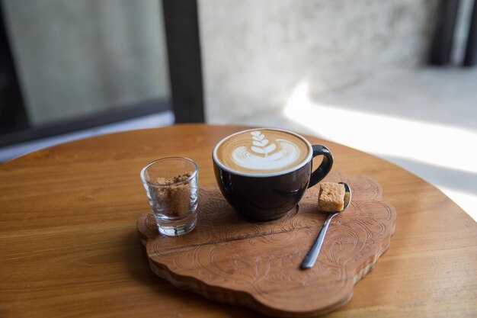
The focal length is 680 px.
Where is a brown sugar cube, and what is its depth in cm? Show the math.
Pixel: (331, 197)
Opposite edges: (328, 211), (334, 182)
Apparent span = √((334 - 328)² + (211 - 182)²) = 30 px
Physical span ≈ 3.0 cm
Distance from the camera = focal length × physical span / apparent span = 680 × 3.0 / 30 = 68.0 cm
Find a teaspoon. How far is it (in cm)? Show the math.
Pixel: (322, 232)
Opposite edges: (303, 268), (349, 186)
Apparent span = √((349 - 303)² + (268 - 186)²) = 94 px
Physical span ≈ 8.8 cm
Distance from the camera = focal length × physical span / apparent span = 680 × 8.8 / 94 = 63.7 cm
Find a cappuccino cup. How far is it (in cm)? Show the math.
Pixel: (267, 171)
Opposite edges: (216, 177), (332, 163)
Apparent span = √((332 - 216)² + (177 - 163)²) = 117 px
Physical span ≈ 11.4 cm
Distance from the camera = focal length × physical span / apparent span = 680 × 11.4 / 117 = 66.3 cm
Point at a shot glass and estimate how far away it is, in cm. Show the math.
Pixel: (172, 194)
Opposite edges: (168, 157), (177, 235)
Apparent span = √((177 - 168)² + (235 - 157)²) = 79 px
Physical span ≈ 7.7 cm
Distance from the camera = focal length × physical span / apparent span = 680 × 7.7 / 79 = 66.3 cm
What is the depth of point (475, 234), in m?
0.676
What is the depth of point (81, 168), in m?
0.823
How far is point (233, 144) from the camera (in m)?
0.705
